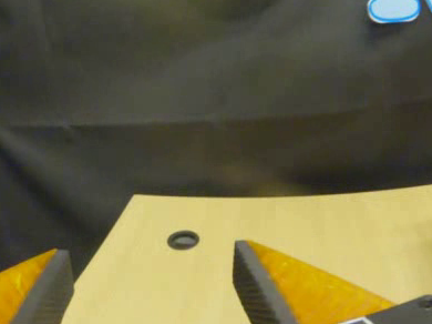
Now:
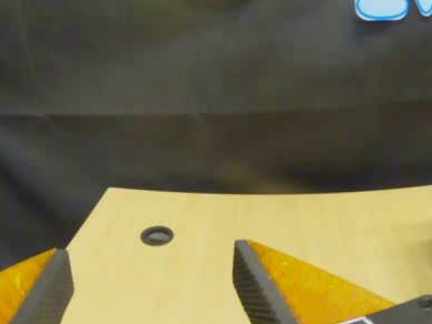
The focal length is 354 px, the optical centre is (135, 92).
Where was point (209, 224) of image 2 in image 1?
[233, 227]
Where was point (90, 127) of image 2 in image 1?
[114, 136]
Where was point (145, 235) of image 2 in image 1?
[171, 240]
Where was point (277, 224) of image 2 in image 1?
[299, 225]
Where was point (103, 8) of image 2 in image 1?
[123, 20]
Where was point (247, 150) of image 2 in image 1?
[269, 154]
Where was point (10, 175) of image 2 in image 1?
[36, 186]
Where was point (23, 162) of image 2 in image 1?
[49, 172]
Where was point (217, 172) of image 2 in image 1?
[241, 177]
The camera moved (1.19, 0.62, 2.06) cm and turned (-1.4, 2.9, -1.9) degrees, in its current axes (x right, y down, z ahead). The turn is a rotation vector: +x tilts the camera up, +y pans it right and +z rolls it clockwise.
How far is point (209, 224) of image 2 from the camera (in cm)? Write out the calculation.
Same point in image 1: (233, 227)
Lens distortion: too large to triangulate
Estimated depth ≈ 72.8 cm
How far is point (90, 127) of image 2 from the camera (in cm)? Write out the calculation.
Same point in image 1: (114, 136)
Lens distortion: too large to triangulate
Estimated depth ≈ 98.6 cm
